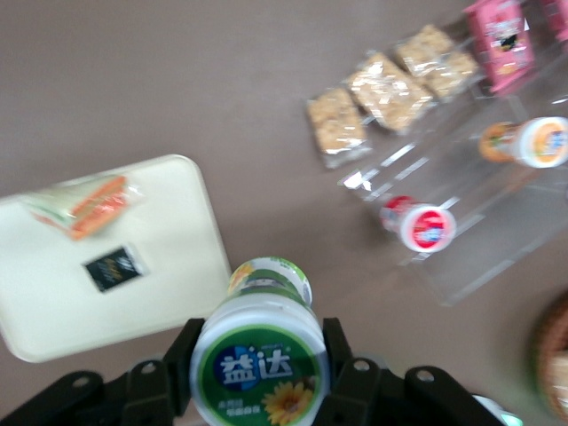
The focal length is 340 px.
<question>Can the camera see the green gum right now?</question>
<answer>Yep</answer>
